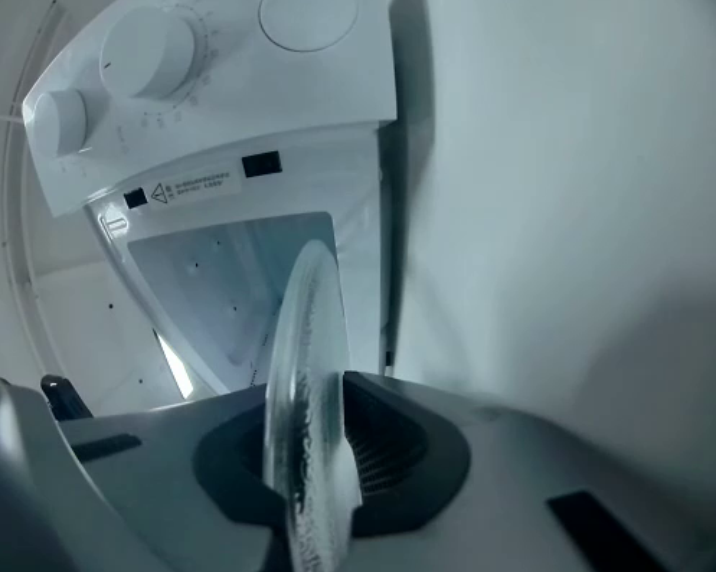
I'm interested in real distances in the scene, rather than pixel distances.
(1) What distance is there between point (219, 274) and point (268, 247)?
Solution: 13.2 cm.
(2) depth of point (219, 274)
Solution: 29.8 cm.
(3) From where this photo was taken, how far away is point (203, 407)?
Solution: 6.2 cm.
(4) Estimate depth: point (373, 293).
Solution: 16.1 cm.
(5) How far back from the lens is point (151, 164)?
Solution: 6.5 cm.
